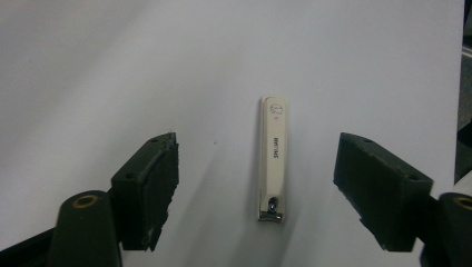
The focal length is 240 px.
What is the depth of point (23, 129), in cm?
13.3
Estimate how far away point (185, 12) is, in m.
0.17
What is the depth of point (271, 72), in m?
0.16
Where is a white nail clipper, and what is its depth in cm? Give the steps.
Pixel: (273, 161)
Edge pixels: (271, 220), (275, 97)
Apparent size = √((275 - 271)² + (220 - 97)²) = 123 px
Real size ≈ 6.8 cm
Distance from the camera = focal length × real size / apparent size = 240 × 6.8 / 123 = 13.3 cm
